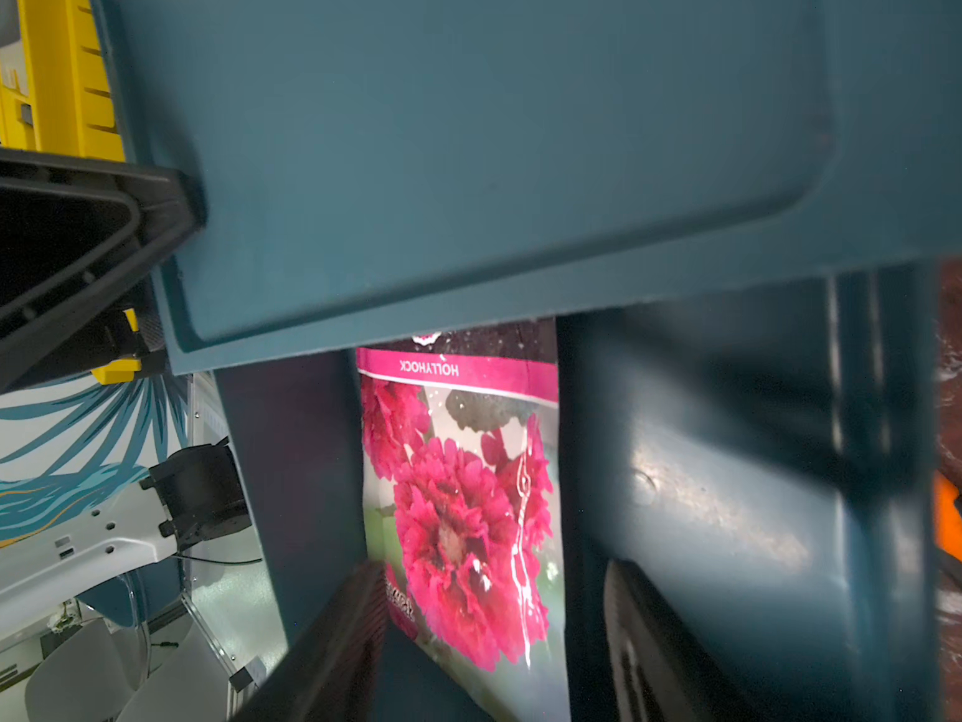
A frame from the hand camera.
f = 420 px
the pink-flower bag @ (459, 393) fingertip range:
5.7 cm
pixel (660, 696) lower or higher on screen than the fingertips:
lower
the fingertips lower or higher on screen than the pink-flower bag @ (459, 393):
lower
